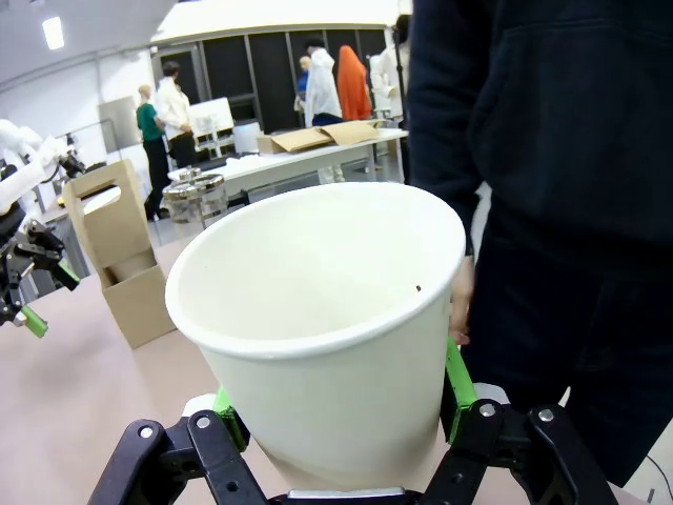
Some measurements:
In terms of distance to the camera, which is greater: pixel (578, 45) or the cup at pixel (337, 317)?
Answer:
pixel (578, 45)
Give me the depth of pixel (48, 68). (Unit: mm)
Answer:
4270 millimeters
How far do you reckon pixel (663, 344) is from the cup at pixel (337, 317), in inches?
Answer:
12.2 inches
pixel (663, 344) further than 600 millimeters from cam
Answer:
no
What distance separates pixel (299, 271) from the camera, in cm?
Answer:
15.0 centimeters
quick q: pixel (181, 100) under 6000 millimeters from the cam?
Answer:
yes
